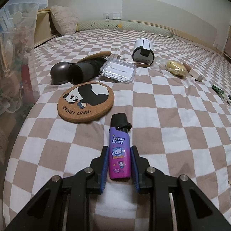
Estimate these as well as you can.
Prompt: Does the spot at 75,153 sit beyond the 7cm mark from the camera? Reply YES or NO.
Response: YES

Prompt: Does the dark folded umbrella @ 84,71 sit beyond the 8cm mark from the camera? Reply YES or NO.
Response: YES

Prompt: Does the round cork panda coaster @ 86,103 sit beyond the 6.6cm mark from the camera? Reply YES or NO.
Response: YES

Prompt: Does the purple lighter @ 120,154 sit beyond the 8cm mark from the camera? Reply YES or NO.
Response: YES

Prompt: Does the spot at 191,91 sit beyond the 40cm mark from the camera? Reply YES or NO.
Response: NO

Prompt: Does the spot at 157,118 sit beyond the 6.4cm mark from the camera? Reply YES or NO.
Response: YES

